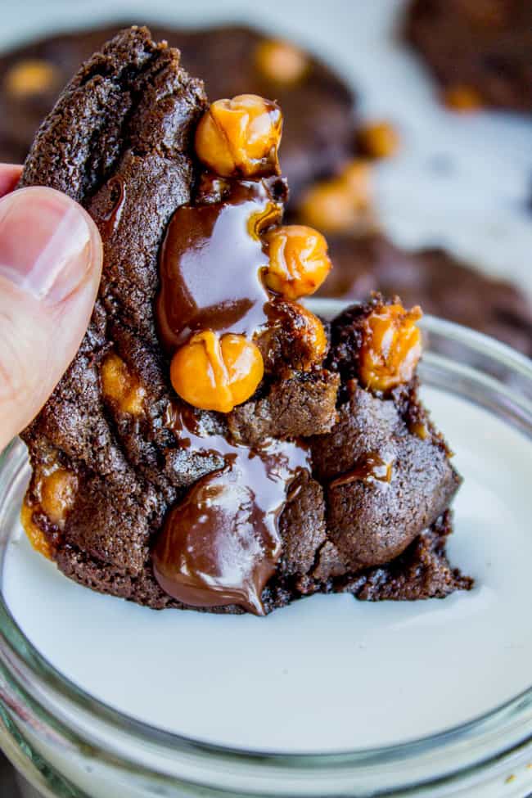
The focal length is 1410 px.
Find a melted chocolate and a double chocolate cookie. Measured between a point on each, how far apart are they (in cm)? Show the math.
Melted chocolate: at (227, 520), depth ≈ 17.3 cm
Double chocolate cookie: at (221, 371), depth ≈ 16.4 cm
Offset across the image ≈ 1.8 cm
Depth offset = 17.3 - 16.4 = 0.9 cm
Distance = sqrt(offset across the image^2 + depth offset^2) = sqrt(1.8^2 + 0.9^2) = 2.0 cm
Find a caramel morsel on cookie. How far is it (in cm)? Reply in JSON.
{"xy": [48, 505], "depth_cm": 17.6}
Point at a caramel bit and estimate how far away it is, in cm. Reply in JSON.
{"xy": [217, 371], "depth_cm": 16.4}
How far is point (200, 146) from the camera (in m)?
0.167
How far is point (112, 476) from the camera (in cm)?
17.3
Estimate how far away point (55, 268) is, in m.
0.160
